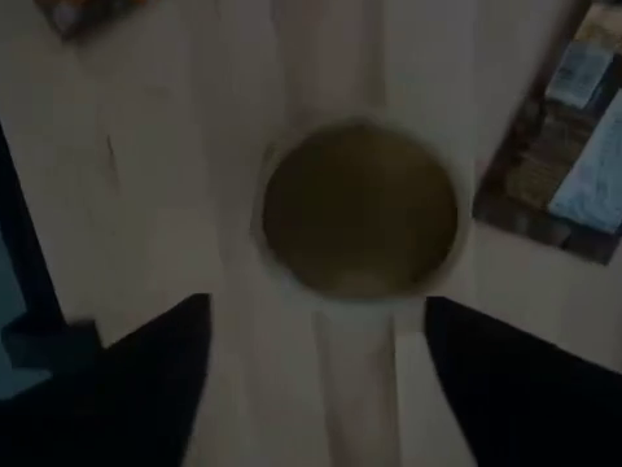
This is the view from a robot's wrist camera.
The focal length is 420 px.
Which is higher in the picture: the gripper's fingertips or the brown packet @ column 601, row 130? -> the brown packet @ column 601, row 130
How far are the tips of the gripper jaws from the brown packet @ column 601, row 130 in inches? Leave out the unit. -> 7.0
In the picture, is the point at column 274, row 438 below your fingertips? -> yes
